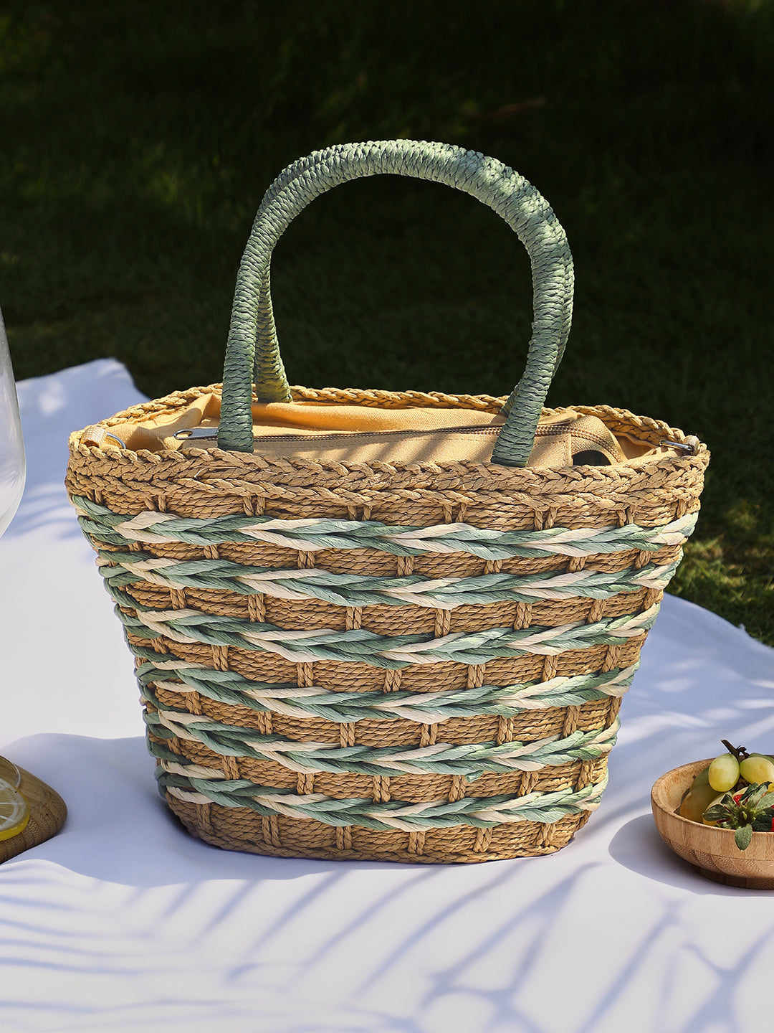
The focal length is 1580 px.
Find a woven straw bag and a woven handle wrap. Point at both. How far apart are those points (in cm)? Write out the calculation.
Woven straw bag: at (382, 585), depth: about 77.4 cm
Woven handle wrap: at (416, 164), depth: about 80.1 cm
Gap in the image plane: about 21.3 cm
Depth gap = 80.1 - 77.4 = 2.7 cm
Total distance = sqrt(gap in the image plane^2 + depth gap^2) = sqrt(21.3^2 + 2.7^2) = 21.5 cm
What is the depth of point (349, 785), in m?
0.822
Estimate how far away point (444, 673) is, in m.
0.797
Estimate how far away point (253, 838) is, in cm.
84.7
